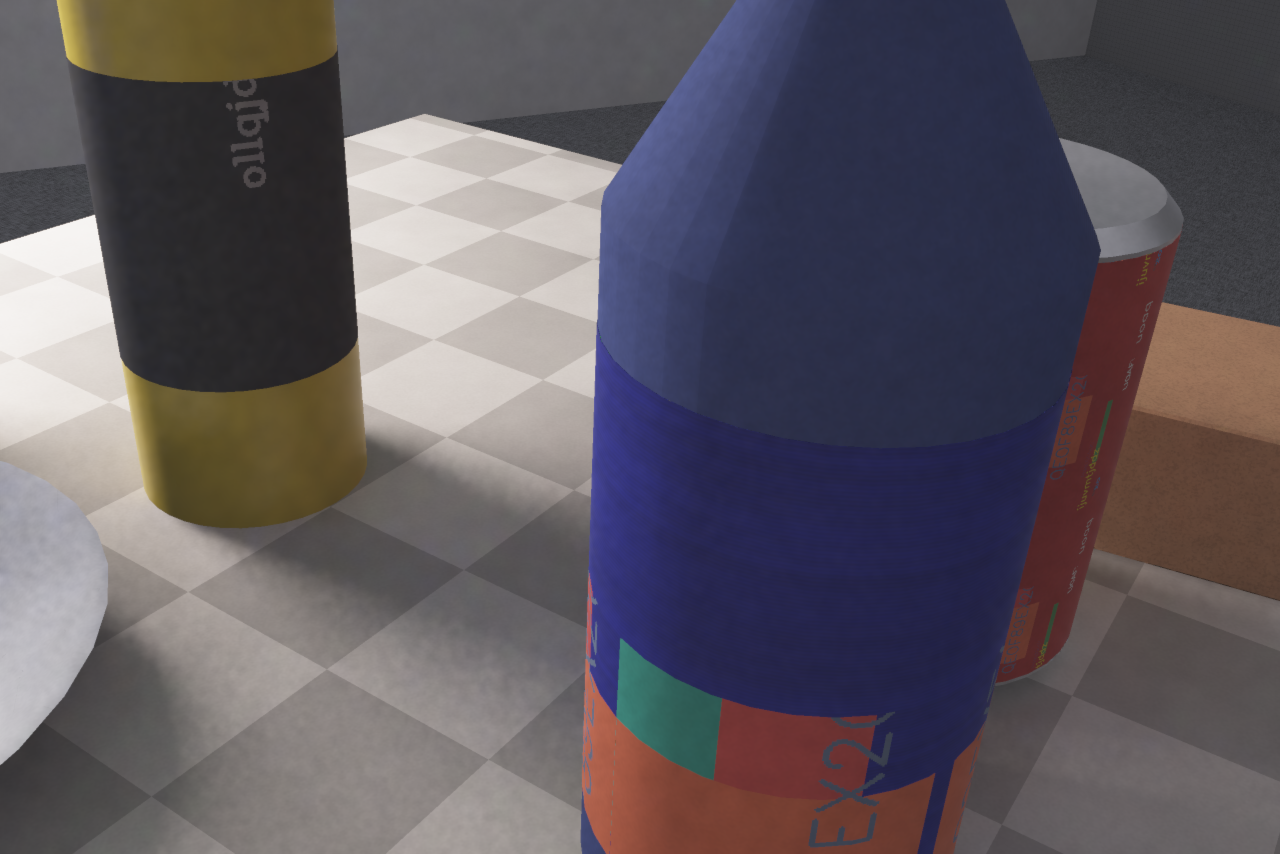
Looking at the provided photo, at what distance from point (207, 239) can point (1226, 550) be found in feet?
0.852

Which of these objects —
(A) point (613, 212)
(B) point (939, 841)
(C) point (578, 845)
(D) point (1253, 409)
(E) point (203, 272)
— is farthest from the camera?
(D) point (1253, 409)

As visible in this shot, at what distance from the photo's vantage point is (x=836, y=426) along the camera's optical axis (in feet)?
0.512

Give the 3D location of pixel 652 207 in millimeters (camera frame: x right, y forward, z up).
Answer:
(2, 162, 29)

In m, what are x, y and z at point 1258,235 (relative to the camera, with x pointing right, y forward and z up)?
(1.312, 2.654, 0.406)

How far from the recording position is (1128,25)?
3889 millimetres

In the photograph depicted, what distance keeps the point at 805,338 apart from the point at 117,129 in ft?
0.623

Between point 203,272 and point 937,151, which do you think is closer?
point 937,151

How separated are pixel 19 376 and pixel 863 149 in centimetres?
32.5

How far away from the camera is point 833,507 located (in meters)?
0.162

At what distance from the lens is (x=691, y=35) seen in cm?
329.8

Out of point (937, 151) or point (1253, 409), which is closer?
point (937, 151)

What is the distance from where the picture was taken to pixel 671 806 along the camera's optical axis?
19.8 centimetres

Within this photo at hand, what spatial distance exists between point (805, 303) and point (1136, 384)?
135 millimetres

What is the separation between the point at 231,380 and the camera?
0.302 metres

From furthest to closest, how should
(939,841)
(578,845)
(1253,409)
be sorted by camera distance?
(1253,409) > (578,845) > (939,841)

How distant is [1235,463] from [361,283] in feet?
0.982

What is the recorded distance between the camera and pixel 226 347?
0.298 m

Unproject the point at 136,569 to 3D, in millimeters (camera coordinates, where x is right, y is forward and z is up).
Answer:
(-123, 307, -35)

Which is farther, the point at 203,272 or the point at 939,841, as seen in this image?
the point at 203,272

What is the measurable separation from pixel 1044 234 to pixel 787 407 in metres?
0.039

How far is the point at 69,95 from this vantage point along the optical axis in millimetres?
2624

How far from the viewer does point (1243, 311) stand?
7.537 feet
